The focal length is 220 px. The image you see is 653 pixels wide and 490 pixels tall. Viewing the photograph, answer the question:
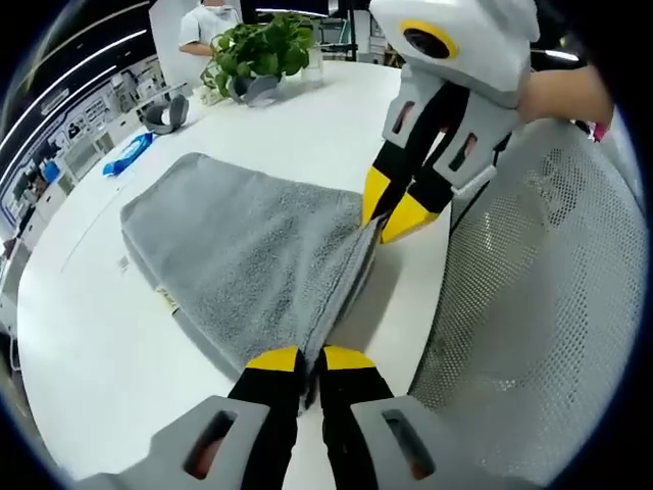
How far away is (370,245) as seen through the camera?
145 millimetres

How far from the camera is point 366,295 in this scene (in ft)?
0.576

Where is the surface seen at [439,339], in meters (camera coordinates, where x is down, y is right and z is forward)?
(0.077, 0.103, 0.151)

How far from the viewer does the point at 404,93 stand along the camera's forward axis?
111 millimetres

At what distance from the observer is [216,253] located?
0.593ft

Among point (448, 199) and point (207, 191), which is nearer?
point (448, 199)

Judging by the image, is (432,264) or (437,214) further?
(432,264)

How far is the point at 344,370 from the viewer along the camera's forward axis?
7.9 cm

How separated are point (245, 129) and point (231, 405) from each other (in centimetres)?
45.8

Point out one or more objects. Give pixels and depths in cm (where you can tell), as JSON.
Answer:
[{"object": "grey towel", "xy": [239, 250], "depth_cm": 17.9}, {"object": "white table", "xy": [91, 347]}, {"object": "potted plant", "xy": [256, 51]}]

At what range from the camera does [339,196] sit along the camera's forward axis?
203mm

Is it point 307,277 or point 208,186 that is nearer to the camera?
point 307,277

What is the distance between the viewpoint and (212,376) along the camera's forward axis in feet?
0.448

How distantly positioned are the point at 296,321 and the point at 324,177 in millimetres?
191

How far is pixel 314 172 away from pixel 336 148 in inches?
2.84

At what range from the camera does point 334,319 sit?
0.394 feet

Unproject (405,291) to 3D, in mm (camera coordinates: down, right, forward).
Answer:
(37, 76, 176)

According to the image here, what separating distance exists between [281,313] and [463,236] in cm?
20.3
